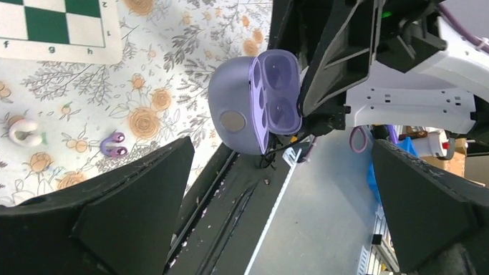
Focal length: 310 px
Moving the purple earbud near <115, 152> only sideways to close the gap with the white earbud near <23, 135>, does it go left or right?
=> left
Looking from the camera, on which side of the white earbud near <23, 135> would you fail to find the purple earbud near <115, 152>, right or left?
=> left
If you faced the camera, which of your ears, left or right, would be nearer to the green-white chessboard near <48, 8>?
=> right
